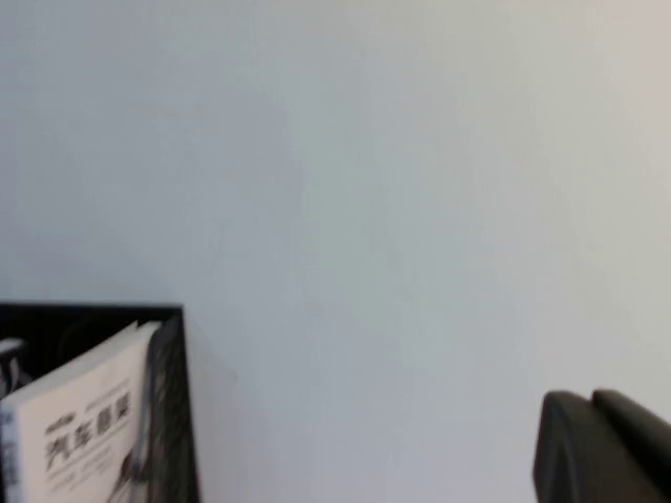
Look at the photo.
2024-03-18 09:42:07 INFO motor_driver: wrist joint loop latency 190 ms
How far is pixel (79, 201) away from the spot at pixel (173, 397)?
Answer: 20.0cm
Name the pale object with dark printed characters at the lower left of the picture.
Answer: a white book or box
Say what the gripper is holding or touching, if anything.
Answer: nothing visible
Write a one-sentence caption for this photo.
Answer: A black holder with a white printed item stands at the left against a plain, pale background.
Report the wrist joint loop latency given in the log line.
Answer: 190 ms
